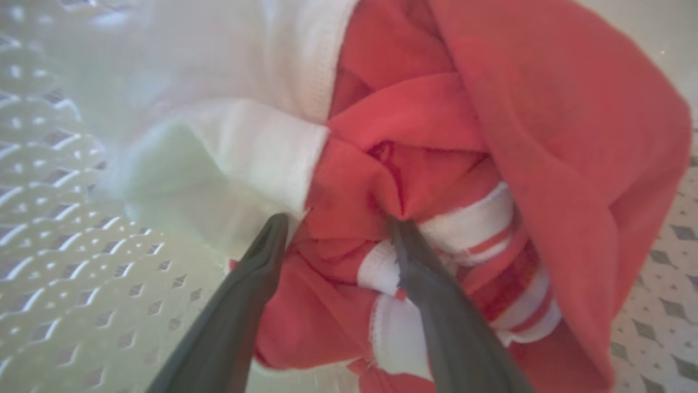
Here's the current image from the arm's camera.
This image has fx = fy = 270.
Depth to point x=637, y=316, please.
172 millimetres
